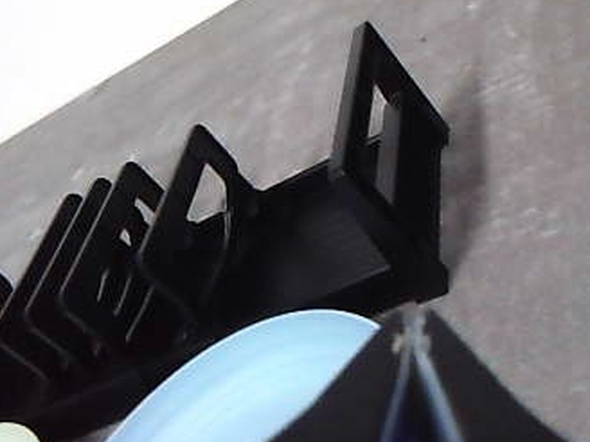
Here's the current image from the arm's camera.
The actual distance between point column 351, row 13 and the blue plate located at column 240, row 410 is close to 36 cm.
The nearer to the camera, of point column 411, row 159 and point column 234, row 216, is point column 411, row 159.
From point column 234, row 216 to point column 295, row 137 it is 11 cm.
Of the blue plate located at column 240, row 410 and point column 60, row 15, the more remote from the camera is point column 60, row 15.
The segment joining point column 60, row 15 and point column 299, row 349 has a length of 66 cm.
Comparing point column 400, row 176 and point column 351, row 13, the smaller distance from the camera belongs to point column 400, row 176.
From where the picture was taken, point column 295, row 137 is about 54 cm away.
